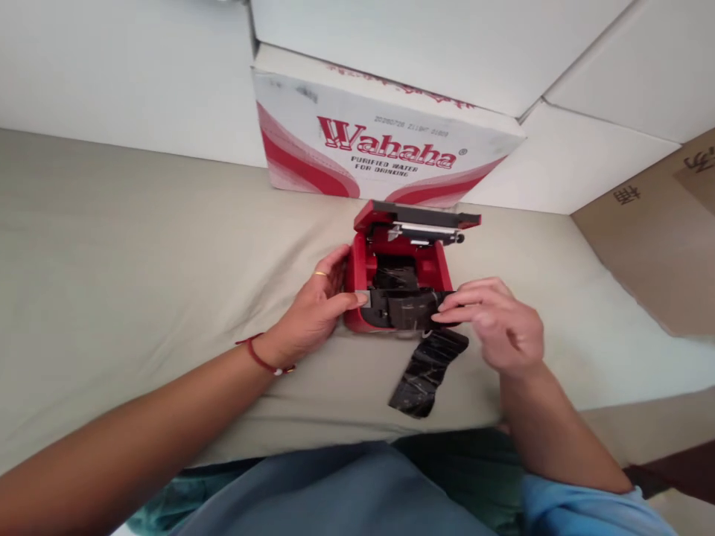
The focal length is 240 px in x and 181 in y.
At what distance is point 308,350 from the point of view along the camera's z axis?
0.832 ft

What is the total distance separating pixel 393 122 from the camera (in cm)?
27.6

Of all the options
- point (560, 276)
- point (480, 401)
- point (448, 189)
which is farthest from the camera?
point (560, 276)

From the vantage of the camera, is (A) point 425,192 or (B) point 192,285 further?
(A) point 425,192

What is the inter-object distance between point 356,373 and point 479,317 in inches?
7.37

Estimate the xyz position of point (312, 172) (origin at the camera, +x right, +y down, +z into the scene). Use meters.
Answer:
(-0.065, -0.189, 0.359)

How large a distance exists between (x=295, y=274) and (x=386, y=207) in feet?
0.595

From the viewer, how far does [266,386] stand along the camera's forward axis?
0.239m

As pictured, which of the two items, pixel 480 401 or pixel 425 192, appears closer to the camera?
pixel 480 401

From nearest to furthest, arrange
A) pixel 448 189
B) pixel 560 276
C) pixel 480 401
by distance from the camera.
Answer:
pixel 480 401
pixel 448 189
pixel 560 276

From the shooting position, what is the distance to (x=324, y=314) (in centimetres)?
21.9

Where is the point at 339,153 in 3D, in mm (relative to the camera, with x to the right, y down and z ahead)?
(-23, -204, 321)

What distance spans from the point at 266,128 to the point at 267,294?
0.863ft

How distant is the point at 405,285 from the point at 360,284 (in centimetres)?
6.8

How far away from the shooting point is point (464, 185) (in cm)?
39.4

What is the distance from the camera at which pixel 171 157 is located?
0.425m

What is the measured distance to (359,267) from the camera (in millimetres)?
265

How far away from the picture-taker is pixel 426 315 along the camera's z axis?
235mm

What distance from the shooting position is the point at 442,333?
0.294m

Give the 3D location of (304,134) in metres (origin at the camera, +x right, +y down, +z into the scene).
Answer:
(-0.064, -0.214, 0.295)

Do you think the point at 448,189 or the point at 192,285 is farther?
the point at 448,189

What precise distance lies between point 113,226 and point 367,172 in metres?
0.363

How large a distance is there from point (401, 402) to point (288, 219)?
364mm
